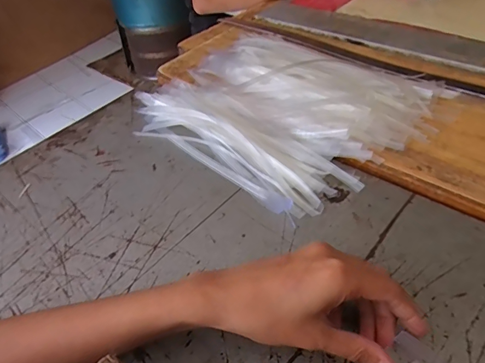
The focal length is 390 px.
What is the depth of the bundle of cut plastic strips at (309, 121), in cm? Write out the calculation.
Endpoints: (137, 133), (452, 93)
Physical size ≈ 36.8 cm
Size in the image = √((452 - 137)² + (133 - 93)²) = 318 px
Depth = focal length × physical size / size in the image = 390 × 36.8 / 318 = 45.1 cm
